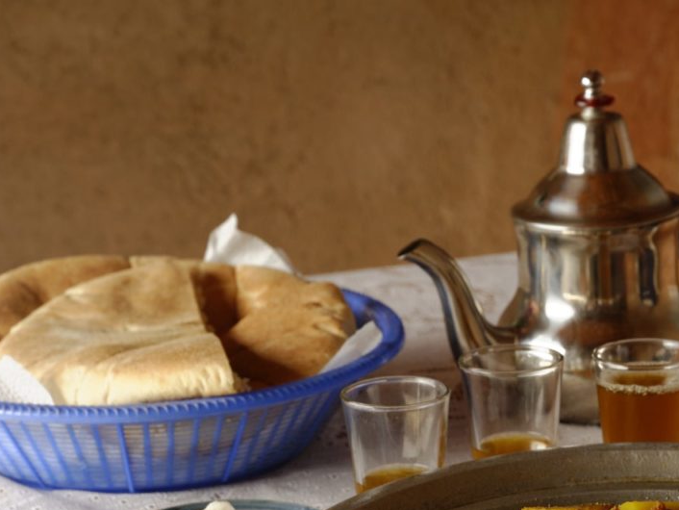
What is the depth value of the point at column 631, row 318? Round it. 123 cm
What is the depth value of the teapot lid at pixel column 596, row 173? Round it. 123 cm
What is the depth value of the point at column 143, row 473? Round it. 117 cm
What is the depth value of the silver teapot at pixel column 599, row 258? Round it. 122 cm
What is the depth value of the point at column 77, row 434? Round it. 114 cm
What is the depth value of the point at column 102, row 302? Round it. 128 cm
